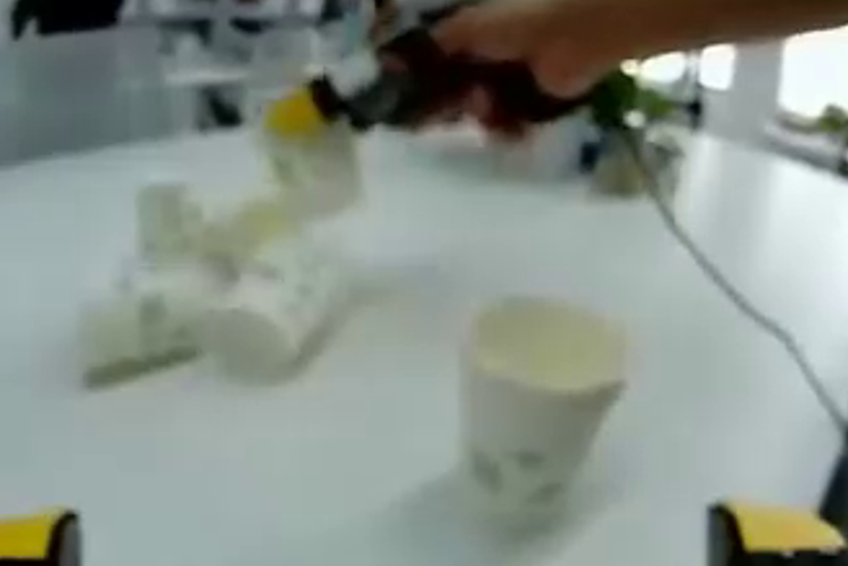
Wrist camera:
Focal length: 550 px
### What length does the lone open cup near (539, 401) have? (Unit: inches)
Roughly 3.5 in at its longest.

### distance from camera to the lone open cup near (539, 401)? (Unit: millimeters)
Approximately 191 mm.

